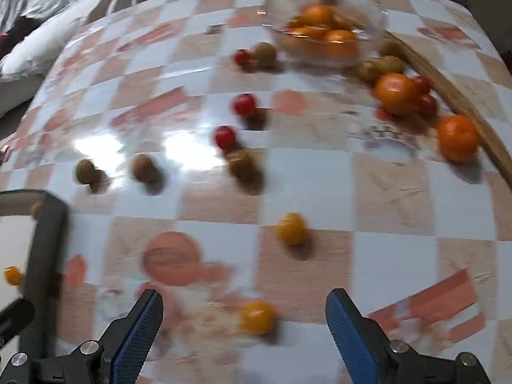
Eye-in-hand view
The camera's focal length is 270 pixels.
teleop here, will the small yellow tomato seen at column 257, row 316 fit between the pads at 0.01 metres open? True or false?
False.

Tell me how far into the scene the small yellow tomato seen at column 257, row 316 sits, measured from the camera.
155 millimetres.

